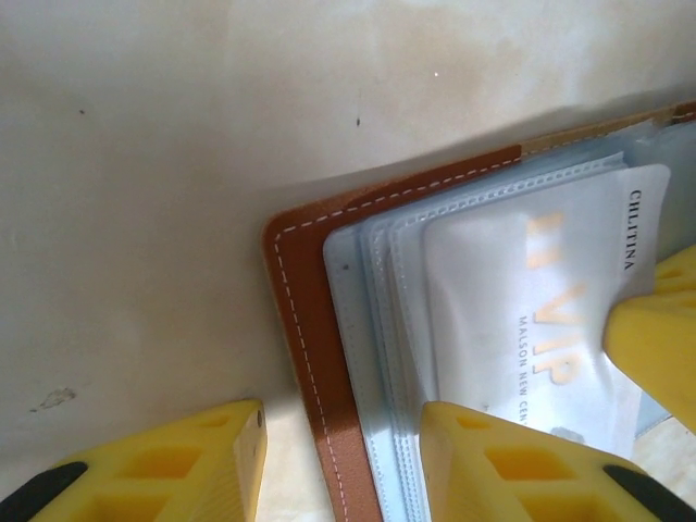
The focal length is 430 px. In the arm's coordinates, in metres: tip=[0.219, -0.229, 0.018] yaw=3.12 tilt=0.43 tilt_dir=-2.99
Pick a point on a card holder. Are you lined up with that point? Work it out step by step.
Card holder: at (307, 315)
Going straight down, the gripper lands at: (344, 420)
Error right in the image ≈ -0.008 m
Error up in the image ≈ 0.028 m
Image right, in the arm's axes = (cos(yaw), sin(yaw)) = (cos(3.12), sin(3.12)) = (-1.000, 0.022)
Image up, in the arm's axes = (-sin(yaw), cos(yaw)) = (-0.022, -1.000)
Move = error right · image right + error up · image up = -0.008 · (-1.000, 0.022) + 0.028 · (-0.022, -1.000) = (0.007, -0.028) m
Goal = tip + move = (0.219, -0.229) + (0.007, -0.028) = (0.226, -0.257) m
Distance to move = √(0.007² + (-0.028)²) = 0.029 m
Lined up (within 0.02 m)? 0.029 ≥ 0.02, so no
